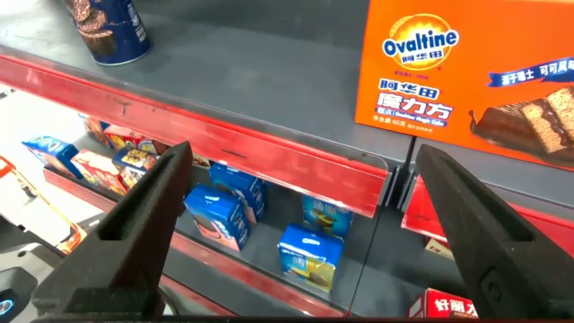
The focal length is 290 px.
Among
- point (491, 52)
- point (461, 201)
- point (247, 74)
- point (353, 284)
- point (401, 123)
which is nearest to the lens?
point (461, 201)

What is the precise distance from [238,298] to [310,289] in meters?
0.18

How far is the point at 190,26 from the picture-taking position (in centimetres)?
38.3

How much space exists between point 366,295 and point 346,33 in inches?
19.37

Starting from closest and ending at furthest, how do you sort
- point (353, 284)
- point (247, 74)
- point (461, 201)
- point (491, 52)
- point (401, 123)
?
point (461, 201)
point (491, 52)
point (401, 123)
point (247, 74)
point (353, 284)

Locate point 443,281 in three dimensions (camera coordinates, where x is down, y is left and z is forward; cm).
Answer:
(24.0, -31.3, 57.9)

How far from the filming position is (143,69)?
325mm

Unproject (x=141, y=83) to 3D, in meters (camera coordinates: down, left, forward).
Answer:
(-0.081, 0.152, 0.307)

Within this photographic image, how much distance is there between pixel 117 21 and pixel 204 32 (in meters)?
0.10

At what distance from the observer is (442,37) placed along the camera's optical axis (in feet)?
0.56

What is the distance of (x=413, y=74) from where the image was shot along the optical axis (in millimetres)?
191

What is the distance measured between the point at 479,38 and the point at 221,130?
20.2 cm

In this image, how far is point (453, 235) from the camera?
0.322 feet

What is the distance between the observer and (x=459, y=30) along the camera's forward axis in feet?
0.54

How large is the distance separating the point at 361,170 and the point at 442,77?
8.3 centimetres

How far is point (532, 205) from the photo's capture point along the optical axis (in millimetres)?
188

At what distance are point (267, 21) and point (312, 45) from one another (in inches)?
3.29

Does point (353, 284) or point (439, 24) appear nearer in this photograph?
point (439, 24)

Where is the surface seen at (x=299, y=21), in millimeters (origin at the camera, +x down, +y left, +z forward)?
(-172, -16, 362)

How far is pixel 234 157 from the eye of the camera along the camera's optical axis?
281 millimetres

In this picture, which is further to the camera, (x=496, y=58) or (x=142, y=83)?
(x=142, y=83)

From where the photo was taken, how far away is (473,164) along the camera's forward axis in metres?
0.20

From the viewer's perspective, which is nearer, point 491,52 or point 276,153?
point 491,52
